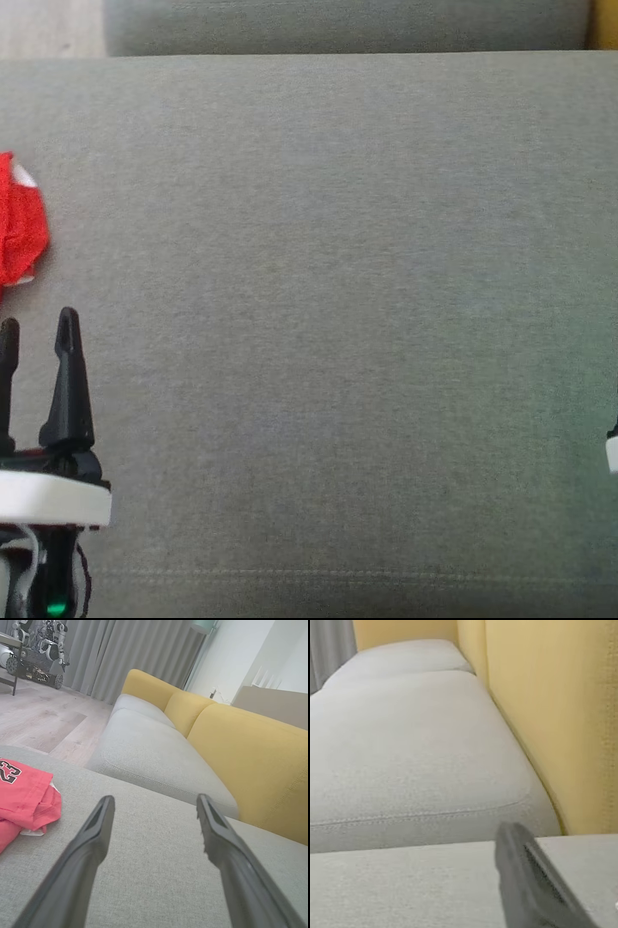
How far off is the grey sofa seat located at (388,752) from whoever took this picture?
about 0.764 m
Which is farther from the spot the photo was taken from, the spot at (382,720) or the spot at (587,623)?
the spot at (382,720)
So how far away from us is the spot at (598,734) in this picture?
about 0.579 m
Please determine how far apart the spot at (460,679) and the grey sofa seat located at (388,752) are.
about 0.714 m
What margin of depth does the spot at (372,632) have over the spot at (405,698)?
about 1.684 m
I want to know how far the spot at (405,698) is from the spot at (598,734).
about 0.661 m
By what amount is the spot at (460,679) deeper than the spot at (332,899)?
about 1.067 m
